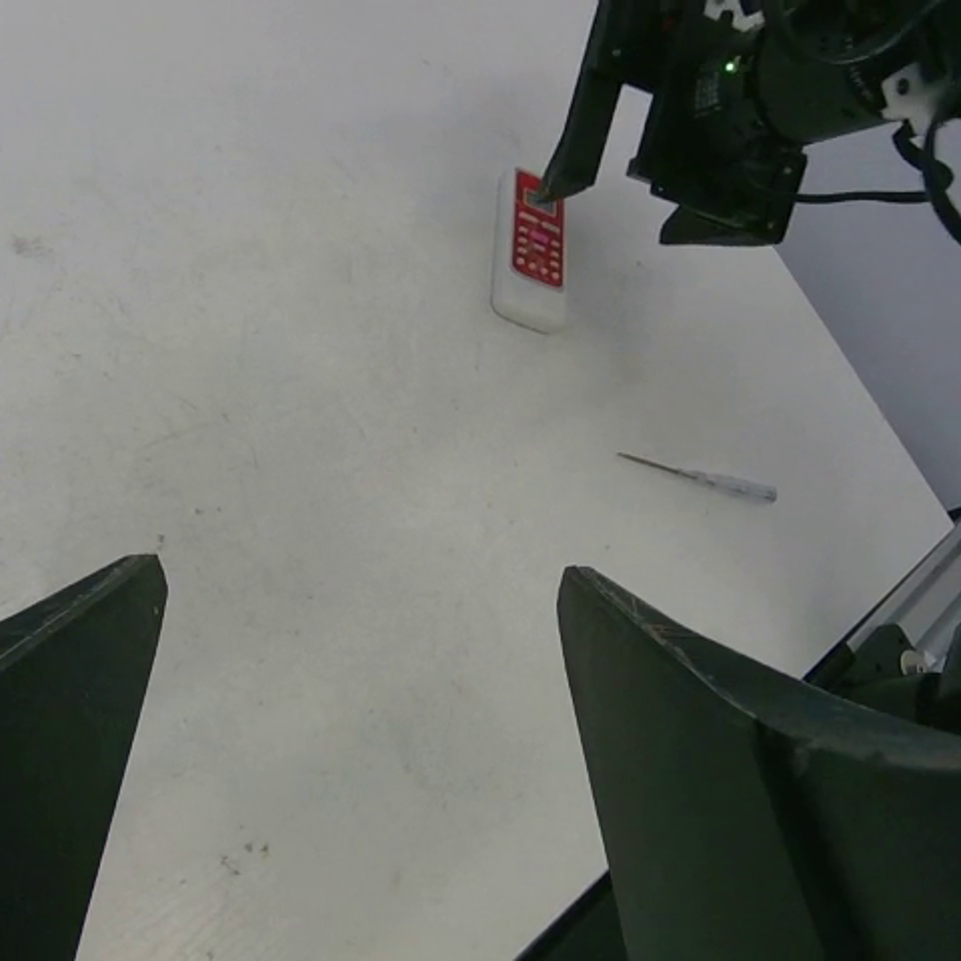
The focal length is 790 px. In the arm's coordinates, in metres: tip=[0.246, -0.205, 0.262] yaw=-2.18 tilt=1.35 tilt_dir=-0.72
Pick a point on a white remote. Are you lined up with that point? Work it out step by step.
White remote: pixel (529, 279)
Spot straight below the gripper: (143, 736)
Offset right in the image ~ 0.213 m
Offset up in the image ~ 0.317 m
Image right, in the arm's axes = (cos(yaw), sin(yaw)) = (cos(-2.18), sin(-2.18)) = (-0.572, -0.820)
Image up, in the arm's axes = (-sin(yaw), cos(yaw)) = (0.820, -0.572)
Move = offset right * image right + offset up * image up = 0.213 * (-0.572, -0.820) + 0.317 * (0.820, -0.572) = (0.138, -0.356) m
Target = tip + move = (0.246, -0.205) + (0.138, -0.356) = (0.384, -0.561) m
Distance to move = sqrt(0.138**2 + (-0.356)**2) = 0.382 m
Lined up (within 0.02 m)? 0.382 >= 0.02, so no
